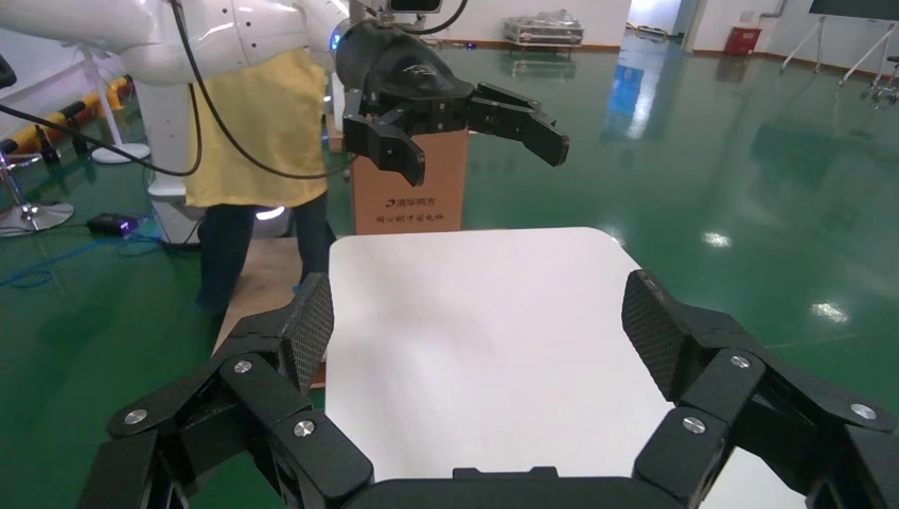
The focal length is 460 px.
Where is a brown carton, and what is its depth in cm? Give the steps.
Location: (407, 196)
Endpoints: (351, 185), (464, 180)
Size in pixels = √((464 − 351)² + (185 − 180)²) = 113 px
True size ≈ 39.8 cm
Depth = focal length × true size / size in pixels = 460 × 39.8 / 113 = 162.0 cm
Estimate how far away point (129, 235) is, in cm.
219.7
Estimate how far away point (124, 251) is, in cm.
209.1
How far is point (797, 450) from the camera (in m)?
0.09
